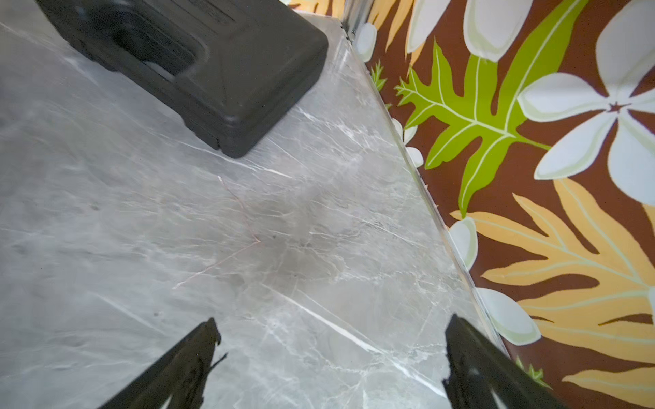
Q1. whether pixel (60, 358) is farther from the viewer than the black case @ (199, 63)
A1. no

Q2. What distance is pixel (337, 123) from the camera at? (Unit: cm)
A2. about 32.5 cm

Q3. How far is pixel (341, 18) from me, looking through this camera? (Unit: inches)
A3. about 18.1 in

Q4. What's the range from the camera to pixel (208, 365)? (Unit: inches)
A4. about 3.7 in

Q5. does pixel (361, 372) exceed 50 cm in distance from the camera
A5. no

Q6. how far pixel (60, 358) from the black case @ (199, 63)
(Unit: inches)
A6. about 9.3 in

